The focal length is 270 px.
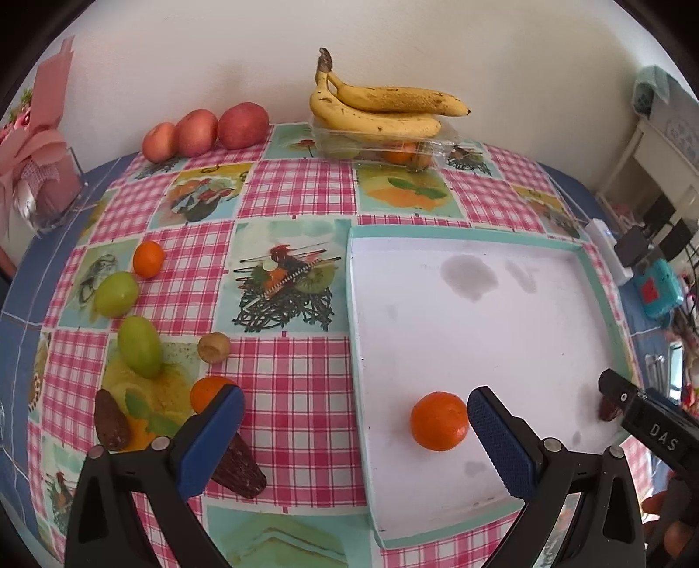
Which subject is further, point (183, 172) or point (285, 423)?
point (183, 172)

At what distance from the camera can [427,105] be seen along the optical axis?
261 millimetres

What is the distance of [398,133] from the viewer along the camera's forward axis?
256 millimetres

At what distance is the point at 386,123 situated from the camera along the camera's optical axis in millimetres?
251

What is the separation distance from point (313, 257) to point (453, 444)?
7.15 inches

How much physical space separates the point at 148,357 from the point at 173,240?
0.448ft

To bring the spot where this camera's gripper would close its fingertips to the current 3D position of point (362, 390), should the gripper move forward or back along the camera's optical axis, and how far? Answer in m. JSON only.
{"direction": "forward", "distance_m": 0.046}

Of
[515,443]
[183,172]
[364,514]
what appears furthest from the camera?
[183,172]

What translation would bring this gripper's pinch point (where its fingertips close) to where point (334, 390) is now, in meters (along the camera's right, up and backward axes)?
(-0.013, -0.023, -0.048)

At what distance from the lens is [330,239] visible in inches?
9.38

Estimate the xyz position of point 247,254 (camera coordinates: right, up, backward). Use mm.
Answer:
(-96, 48, -226)

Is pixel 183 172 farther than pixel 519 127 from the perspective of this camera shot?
No

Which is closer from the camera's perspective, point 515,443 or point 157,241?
point 515,443

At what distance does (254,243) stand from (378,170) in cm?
17.7

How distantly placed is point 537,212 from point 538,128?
0.824 ft

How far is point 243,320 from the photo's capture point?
0.197 meters

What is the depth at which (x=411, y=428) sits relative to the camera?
0.152 m

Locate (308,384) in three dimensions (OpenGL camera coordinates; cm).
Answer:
(-3.1, -5.3, -17.9)

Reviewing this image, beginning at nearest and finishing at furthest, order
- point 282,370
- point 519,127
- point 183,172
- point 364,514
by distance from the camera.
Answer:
point 364,514
point 282,370
point 183,172
point 519,127

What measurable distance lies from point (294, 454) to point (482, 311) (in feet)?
0.610

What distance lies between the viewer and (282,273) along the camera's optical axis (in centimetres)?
22.0

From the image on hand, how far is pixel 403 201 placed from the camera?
0.266 m

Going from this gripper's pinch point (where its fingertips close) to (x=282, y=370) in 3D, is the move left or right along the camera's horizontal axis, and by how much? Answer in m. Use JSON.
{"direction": "left", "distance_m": 0.051}

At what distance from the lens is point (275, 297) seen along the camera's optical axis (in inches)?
8.22

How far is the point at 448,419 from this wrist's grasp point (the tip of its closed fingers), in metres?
0.065

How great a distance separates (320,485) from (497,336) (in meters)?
0.178

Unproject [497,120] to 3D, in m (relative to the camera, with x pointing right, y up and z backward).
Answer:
(0.261, 0.340, -0.348)
